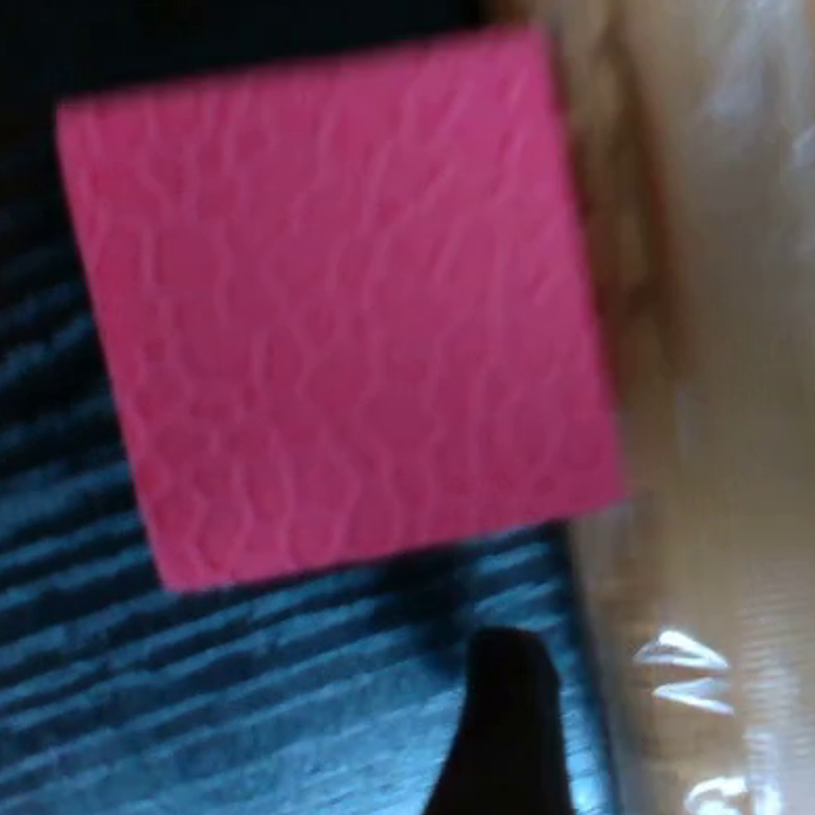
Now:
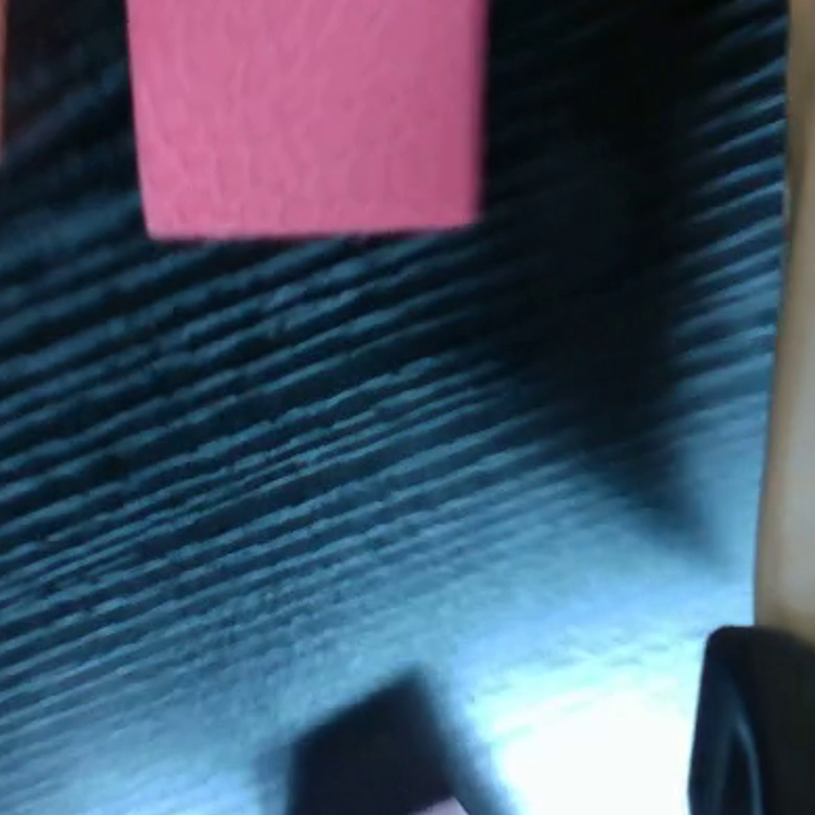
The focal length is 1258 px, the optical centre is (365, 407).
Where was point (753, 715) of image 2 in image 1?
on the gripper
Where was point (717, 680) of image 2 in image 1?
on the gripper
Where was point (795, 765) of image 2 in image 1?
on the gripper
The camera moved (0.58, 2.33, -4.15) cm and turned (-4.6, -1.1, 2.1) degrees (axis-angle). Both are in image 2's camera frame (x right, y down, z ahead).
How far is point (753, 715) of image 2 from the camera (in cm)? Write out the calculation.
Same point in image 1: it moves with the camera, so can't triangulate
Depth: about 9.8 cm
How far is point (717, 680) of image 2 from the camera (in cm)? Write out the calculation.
Same point in image 1: it moves with the camera, so can't triangulate
Depth: about 11.3 cm
